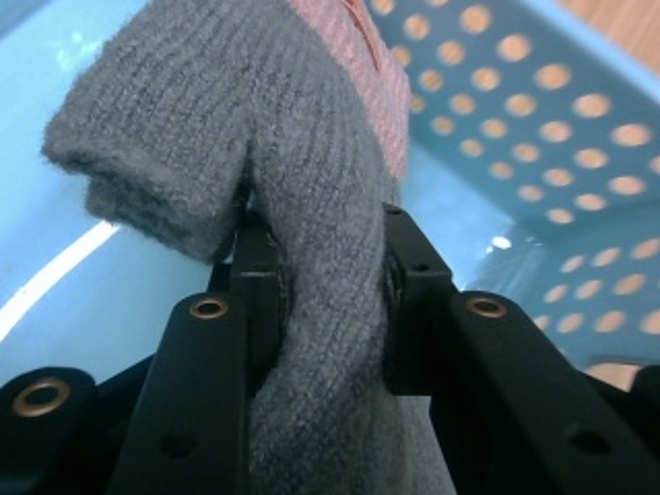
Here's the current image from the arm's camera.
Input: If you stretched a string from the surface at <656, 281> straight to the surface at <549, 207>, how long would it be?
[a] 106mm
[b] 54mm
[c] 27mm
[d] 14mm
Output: [b]
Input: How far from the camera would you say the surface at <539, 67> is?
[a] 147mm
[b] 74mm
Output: [a]
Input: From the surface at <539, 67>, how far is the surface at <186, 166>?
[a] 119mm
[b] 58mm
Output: [a]
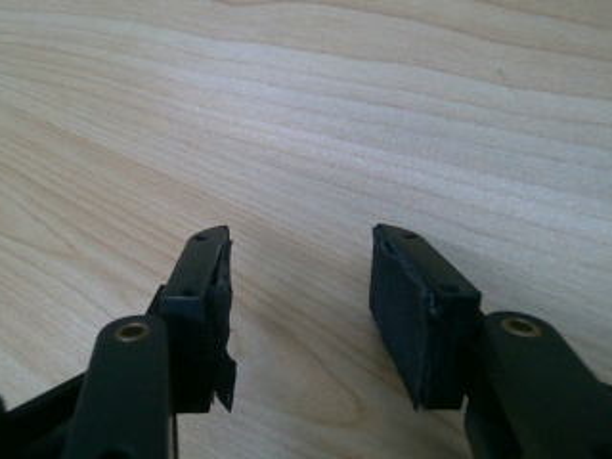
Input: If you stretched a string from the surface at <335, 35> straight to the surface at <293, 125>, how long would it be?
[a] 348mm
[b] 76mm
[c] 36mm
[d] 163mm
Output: [c]
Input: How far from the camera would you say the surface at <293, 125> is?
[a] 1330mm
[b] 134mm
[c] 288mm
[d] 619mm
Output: [b]
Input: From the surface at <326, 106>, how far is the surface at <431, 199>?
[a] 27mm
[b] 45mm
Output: [b]
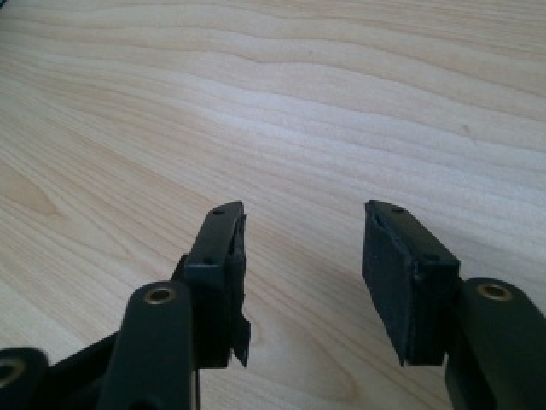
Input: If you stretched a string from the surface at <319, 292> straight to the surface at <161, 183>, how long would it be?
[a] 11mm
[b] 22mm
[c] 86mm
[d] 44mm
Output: [c]
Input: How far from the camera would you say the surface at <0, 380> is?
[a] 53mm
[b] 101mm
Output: [a]
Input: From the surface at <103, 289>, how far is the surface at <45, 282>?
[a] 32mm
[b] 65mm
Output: [a]
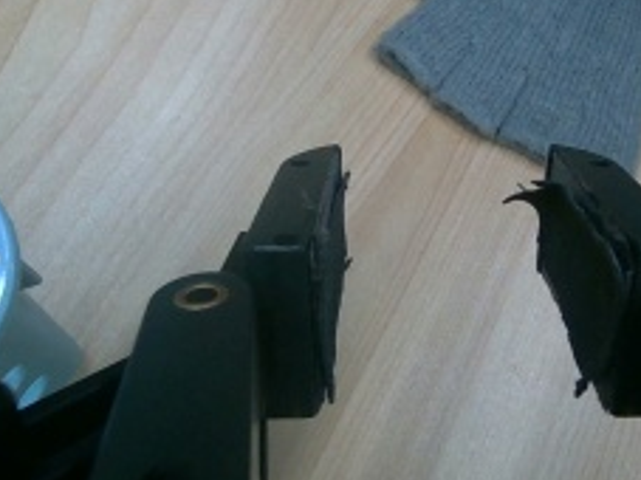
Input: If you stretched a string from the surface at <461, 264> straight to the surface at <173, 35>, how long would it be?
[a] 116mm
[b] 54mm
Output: [a]
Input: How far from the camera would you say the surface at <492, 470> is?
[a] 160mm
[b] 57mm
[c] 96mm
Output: [a]
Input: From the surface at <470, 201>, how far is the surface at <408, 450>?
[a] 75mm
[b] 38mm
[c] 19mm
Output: [a]
